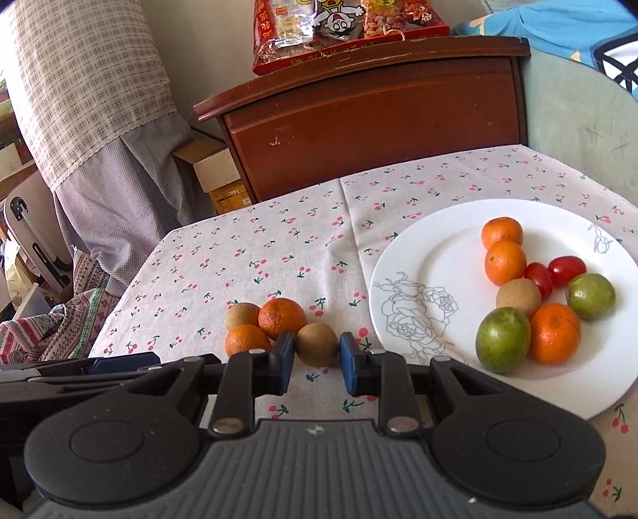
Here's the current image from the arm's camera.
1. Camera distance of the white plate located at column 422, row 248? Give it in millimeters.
213 millimeters
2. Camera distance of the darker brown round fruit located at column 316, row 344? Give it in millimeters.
136 millimeters
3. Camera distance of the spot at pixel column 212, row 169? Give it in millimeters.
544 millimeters
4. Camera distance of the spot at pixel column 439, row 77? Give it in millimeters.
307 millimeters
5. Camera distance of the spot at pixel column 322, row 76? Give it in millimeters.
317 millimeters
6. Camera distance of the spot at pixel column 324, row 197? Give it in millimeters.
354 millimeters
